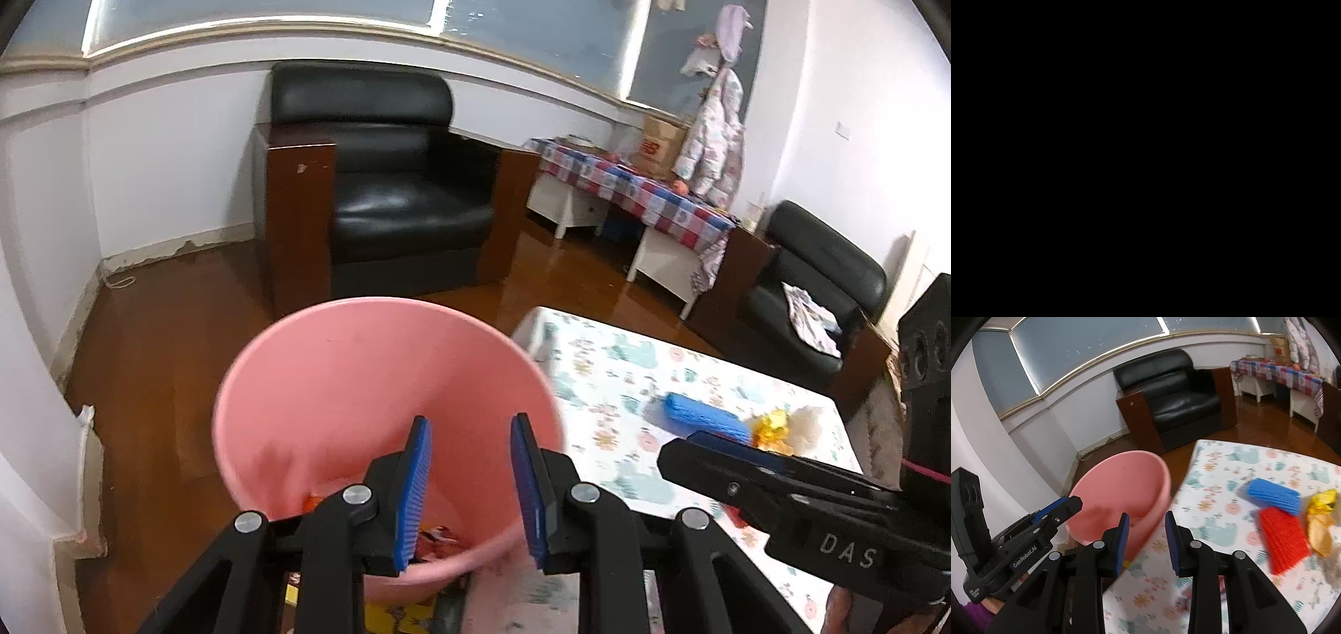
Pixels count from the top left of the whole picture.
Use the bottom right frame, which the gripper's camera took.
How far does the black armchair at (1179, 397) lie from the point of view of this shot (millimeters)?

1081 millimeters.

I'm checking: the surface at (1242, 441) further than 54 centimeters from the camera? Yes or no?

Yes.

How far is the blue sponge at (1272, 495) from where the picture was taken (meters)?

0.151 meters.

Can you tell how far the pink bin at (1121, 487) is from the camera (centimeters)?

38.8 centimeters.

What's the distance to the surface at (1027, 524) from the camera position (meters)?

0.133 meters.

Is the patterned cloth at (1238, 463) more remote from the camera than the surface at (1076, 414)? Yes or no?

No.

